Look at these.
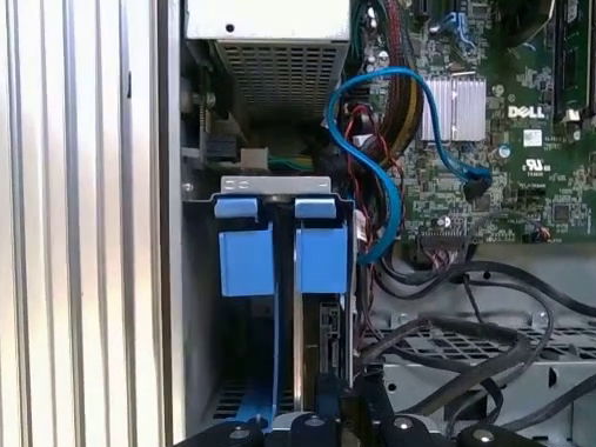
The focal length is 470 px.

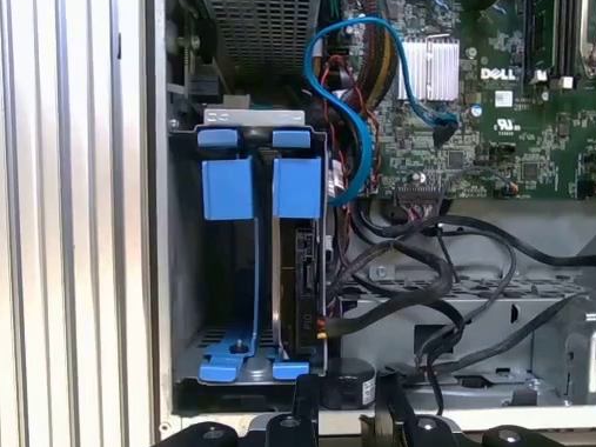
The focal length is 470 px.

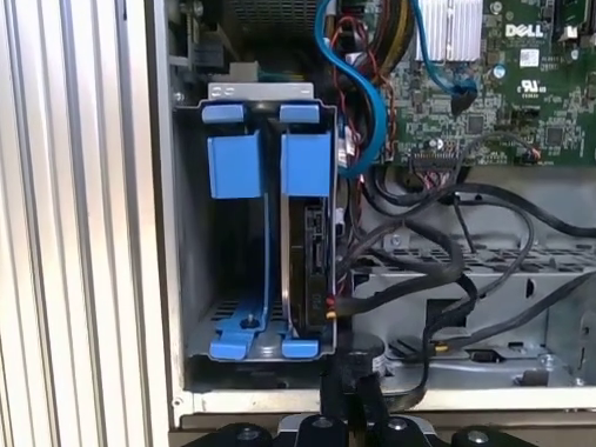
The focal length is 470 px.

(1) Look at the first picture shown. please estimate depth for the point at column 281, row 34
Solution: About 18.0cm
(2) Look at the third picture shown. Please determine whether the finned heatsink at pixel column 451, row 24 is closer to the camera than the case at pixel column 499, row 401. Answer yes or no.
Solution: No
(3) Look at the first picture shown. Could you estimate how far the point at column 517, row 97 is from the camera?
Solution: About 32.9cm
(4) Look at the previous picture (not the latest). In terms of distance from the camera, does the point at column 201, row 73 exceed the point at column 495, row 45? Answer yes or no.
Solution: No
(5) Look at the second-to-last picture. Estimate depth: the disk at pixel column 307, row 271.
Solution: About 21.4cm
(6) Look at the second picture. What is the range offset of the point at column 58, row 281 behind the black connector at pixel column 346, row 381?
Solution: About 12.8cm
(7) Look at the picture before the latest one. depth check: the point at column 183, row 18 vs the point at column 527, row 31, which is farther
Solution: The point at column 527, row 31
